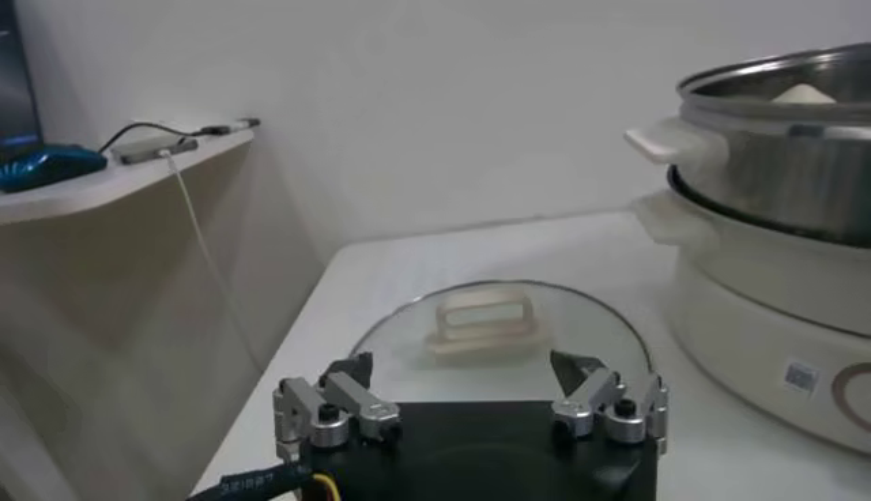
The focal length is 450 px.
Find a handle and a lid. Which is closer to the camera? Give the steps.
Handle: at (670, 142), depth ≈ 30.1 cm
Lid: at (460, 346), depth ≈ 41.4 cm
Compare the depths: 30.1 < 41.4
Closer: handle
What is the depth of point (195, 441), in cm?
98.4
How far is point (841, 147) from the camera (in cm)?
22.1
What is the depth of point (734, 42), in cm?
60.1
